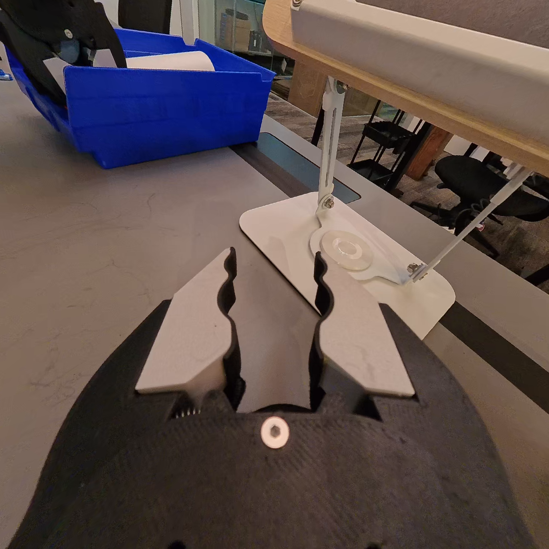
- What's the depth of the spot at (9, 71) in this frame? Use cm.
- around 45.8 cm
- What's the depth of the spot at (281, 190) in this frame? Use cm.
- around 34.0 cm
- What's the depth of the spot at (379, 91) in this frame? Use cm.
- around 14.1 cm
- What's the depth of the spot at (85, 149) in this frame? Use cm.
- around 26.0 cm
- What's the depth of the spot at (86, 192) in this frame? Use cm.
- around 25.9 cm
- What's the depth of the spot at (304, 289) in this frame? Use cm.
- around 22.2 cm
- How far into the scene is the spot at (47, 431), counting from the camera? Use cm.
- around 12.7 cm
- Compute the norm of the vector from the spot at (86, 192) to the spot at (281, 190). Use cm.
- around 23.8 cm
